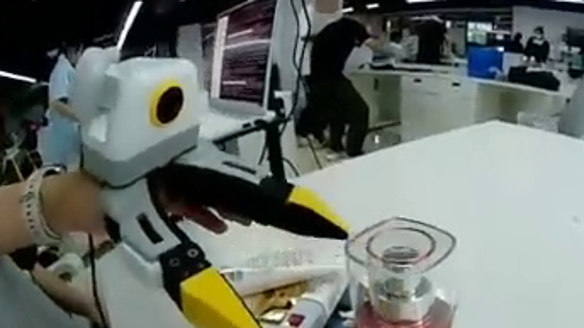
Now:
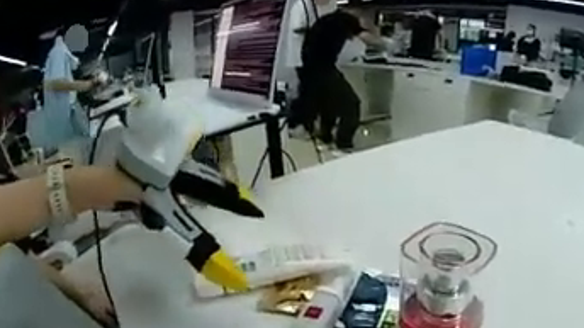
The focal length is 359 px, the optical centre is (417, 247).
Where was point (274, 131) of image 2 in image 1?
[274, 139]
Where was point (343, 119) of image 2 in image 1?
[352, 127]
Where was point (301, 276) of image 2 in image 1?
[290, 283]
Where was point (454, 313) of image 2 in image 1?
[413, 319]
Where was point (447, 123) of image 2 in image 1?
[453, 126]
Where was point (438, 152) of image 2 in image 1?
[440, 154]
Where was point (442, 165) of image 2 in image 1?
[443, 167]
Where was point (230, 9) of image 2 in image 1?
[224, 18]
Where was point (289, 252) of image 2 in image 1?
[279, 259]
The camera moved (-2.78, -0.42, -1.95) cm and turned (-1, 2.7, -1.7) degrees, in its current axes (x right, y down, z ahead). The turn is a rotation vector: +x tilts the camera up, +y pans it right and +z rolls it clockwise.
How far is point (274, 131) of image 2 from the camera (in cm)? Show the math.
Same point in image 1: (274, 139)
Lens distortion: too large to triangulate
Estimated depth ≈ 76.9 cm
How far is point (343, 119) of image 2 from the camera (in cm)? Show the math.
Same point in image 1: (352, 127)
Lens distortion: too large to triangulate
Estimated depth ≈ 307.6 cm
